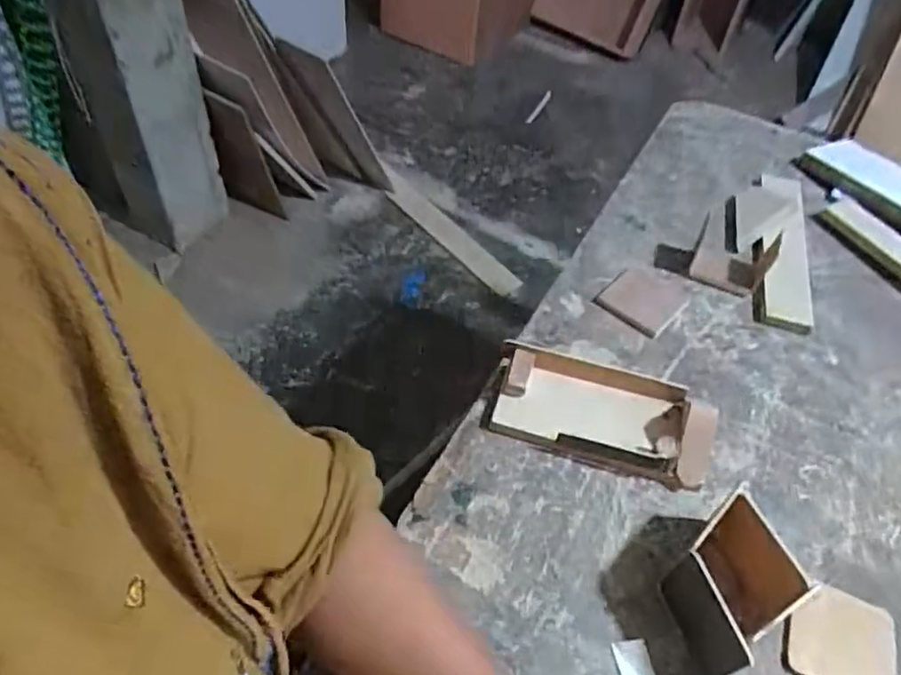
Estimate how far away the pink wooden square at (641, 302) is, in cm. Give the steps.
Endpoints: (616, 276), (677, 316)
Real span ≈ 7.1 cm
Apparent span = √((677 - 616)² + (316 - 276)²) = 73 px
Focal length ≈ 670 px
Distance = focal length × real span / apparent span = 670 × 7.1 / 73 = 65.2 cm
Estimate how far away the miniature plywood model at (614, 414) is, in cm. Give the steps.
Endpoints: (497, 383), (713, 447)
Real span ≈ 18.1 cm
Apparent span = √((713 - 497)² + (447 - 383)²) = 225 px
Distance = focal length × real span / apparent span = 670 × 18.1 / 225 = 53.9 cm
